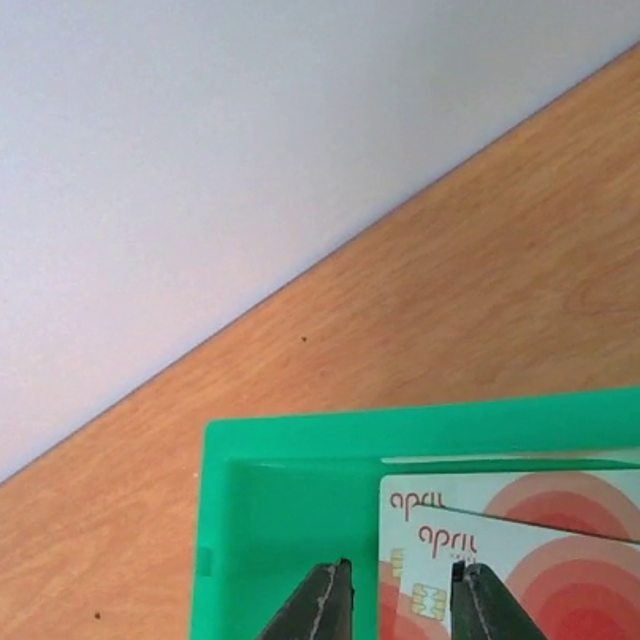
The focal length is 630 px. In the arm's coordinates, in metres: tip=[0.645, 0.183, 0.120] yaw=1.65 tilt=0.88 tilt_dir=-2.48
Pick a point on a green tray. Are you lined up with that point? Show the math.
Green tray: at (290, 483)
Spot straight below the gripper: (576, 572)
Error right in the image ≈ -0.064 m
Error up in the image ≈ 0.023 m
Image right, in the arm's axes = (cos(yaw), sin(yaw)) = (cos(1.65), sin(1.65)) = (-0.079, 0.997)
Image up, in the arm's axes = (-sin(yaw), cos(yaw)) = (-0.997, -0.079)
Move = error right × image right + error up × image up = -0.064 × (-0.079, 0.997) + 0.023 × (-0.997, -0.079) = (-0.018, -0.066) m
Target = tip + move = (0.645, 0.183) + (-0.018, -0.066) = (0.627, 0.117) m
Length of the move = √((-0.018)² + (-0.066)²) = 0.068 m
Lined up (within 0.02 m)? 0.068 ≥ 0.02, so no
